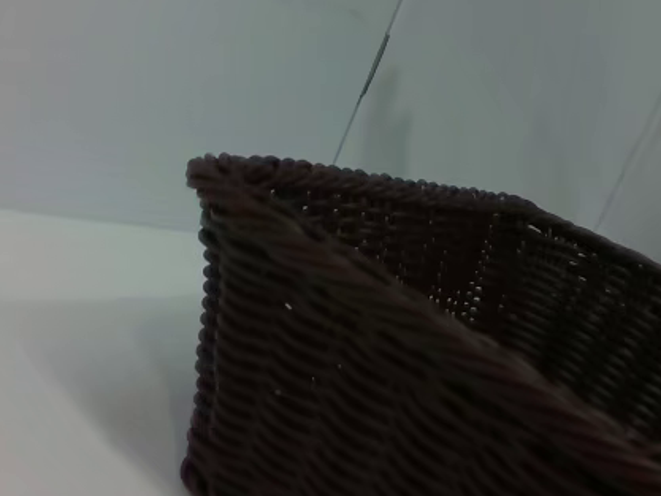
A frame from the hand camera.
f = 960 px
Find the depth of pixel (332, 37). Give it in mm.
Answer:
Somewhere near 673 millimetres.
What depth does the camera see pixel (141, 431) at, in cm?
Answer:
Pixel (141, 431) sits about 44.3 centimetres away.
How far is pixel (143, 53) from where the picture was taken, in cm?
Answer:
Roughly 58.8 centimetres.
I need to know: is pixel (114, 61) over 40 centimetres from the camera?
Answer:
yes
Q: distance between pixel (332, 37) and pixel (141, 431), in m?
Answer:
Looks like 0.338 metres.
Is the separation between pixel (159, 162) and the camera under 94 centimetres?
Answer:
yes
